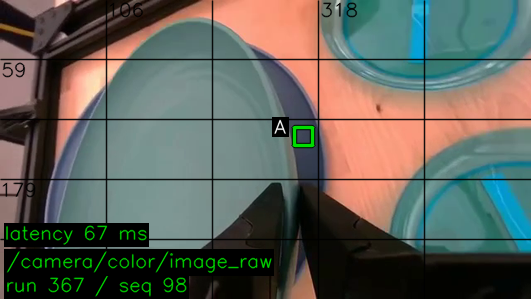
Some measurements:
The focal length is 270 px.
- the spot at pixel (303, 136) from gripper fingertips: 10.1 centimeters.
